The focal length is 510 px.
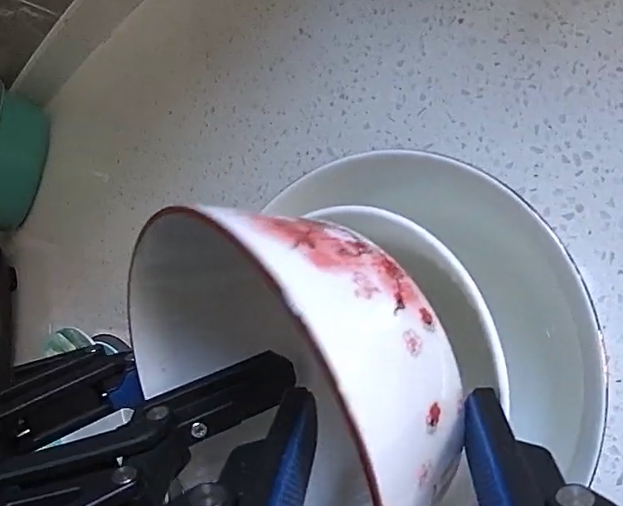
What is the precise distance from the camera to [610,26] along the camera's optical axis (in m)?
0.17

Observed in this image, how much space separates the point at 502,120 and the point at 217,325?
140 millimetres

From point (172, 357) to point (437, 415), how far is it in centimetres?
10.1

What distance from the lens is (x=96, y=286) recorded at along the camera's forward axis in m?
0.41

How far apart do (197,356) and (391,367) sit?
93mm

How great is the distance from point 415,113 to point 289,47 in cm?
11.3

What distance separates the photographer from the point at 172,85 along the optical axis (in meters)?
0.39

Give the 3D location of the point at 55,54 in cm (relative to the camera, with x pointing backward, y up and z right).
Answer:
(-53.1, 23.9, -31.9)

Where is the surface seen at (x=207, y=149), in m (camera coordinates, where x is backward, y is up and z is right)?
(-0.332, 0.069, -0.070)

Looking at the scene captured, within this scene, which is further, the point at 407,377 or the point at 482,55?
the point at 482,55

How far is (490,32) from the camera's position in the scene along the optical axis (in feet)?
0.69

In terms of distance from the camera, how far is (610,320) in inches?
6.08

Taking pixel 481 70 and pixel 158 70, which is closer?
pixel 481 70

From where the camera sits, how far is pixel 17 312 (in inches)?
22.18

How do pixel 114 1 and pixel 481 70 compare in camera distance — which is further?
pixel 114 1

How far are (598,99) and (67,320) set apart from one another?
0.46 metres

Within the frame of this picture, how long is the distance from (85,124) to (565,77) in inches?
18.90

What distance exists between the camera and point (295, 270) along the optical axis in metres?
0.10

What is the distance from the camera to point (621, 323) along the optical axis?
152mm

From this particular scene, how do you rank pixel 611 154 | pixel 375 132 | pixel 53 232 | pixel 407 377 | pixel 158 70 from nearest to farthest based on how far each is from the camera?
pixel 407 377, pixel 611 154, pixel 375 132, pixel 158 70, pixel 53 232

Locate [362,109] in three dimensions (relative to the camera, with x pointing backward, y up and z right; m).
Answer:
(-0.249, 0.072, 0.024)

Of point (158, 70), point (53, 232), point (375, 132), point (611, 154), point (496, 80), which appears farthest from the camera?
point (53, 232)

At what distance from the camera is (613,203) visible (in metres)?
0.16
